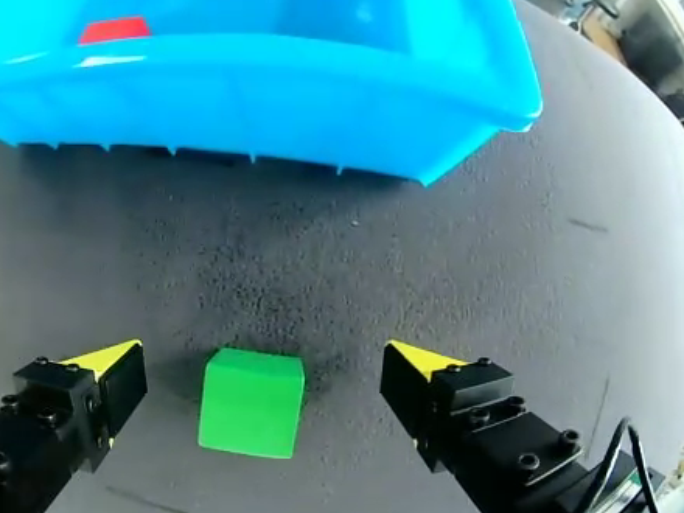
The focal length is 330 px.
Which is the far one, the point at [188, 352] or the small green cube located at [254, 404]?
A. the point at [188, 352]
B. the small green cube located at [254, 404]
Answer:
A
Between the point at [187, 170] and the blue plastic box located at [263, 104], which is further from where the shot was taken?
A. the point at [187, 170]
B. the blue plastic box located at [263, 104]
Answer:
A
Could you estimate how far the small red cube located at [114, 31] is from the camera?
A. 0.04 m
B. 0.09 m
Answer:
B
Given the point at [289, 230] and the point at [509, 64], return the one closer to the camera.
A. the point at [289, 230]
B. the point at [509, 64]
Answer:
B
Is it the point at [218, 296] or the point at [148, 59] that's farther from the camera?
A. the point at [148, 59]
B. the point at [218, 296]
Answer:
B
Distance between the blue plastic box located at [263, 104] and the small red cube located at [114, 31] please
A. 0.05 m
B. 0.01 m
C. 0.09 m
D. 0.02 m
Answer:
C
Estimate how far from the lens the point at [348, 81] is.
A. 0.03 m
B. 0.07 m
Answer:
B
